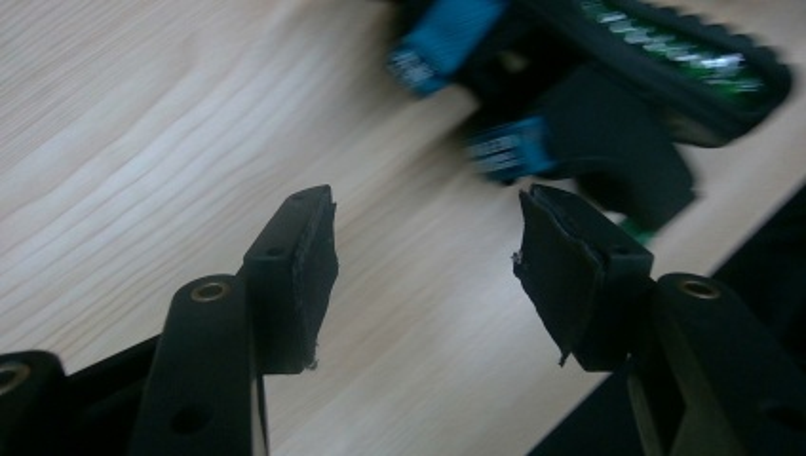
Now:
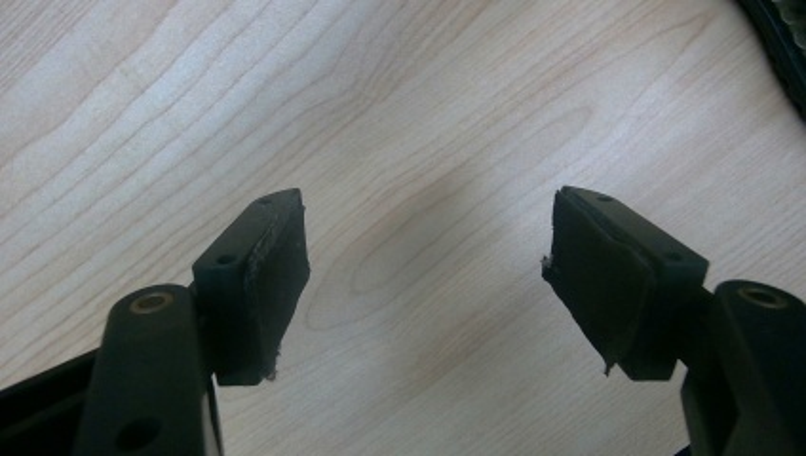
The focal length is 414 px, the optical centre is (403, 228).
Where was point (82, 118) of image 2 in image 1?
[69, 187]
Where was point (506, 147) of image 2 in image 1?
[388, 206]
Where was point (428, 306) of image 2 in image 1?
[334, 327]
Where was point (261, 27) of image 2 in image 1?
[212, 124]
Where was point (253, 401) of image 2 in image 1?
hidden
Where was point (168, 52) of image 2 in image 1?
[141, 140]
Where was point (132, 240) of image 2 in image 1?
[98, 279]
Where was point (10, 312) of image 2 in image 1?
out of view
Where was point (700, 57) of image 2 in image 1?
hidden
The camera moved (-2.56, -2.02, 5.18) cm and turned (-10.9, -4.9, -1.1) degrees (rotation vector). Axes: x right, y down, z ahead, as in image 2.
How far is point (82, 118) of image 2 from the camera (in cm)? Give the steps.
Same point in image 1: (69, 187)
Lens distortion: small
Without the rotation = (69, 187) rotated by (10.9, 4.9, 1.1) degrees = (114, 104)
Shift in x = 114 − 82 = 32 px
Pixels from centre = 114 − 403 = -289 px
Depth = (focal length × move right − pixels from centre × move ahead) / shift = (414 × (-2.56) − (-289) × 5.18) / 32 = (-1059.84 − (-1497.02)) / 32 = 437.18 / 32 = 13.7 cm
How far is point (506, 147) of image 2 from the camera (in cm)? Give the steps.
Same point in image 1: (388, 206)
Lens distortion: small
Without the rotation = (388, 206) rotated by (10.9, 4.9, 1.1) degrees = (425, 125)
Shift in x = 425 − 506 = -81 px
Pixels from centre = 425 − 403 = 22 px
Depth = (focal length × move right − pixels from centre × move ahead) / shift = (414 × (-2.56) − 22 × 5.18) / (-81) = (-1059.84 − 113.96) / (-81) = -1173.8 / (-81) = 14.5 cm
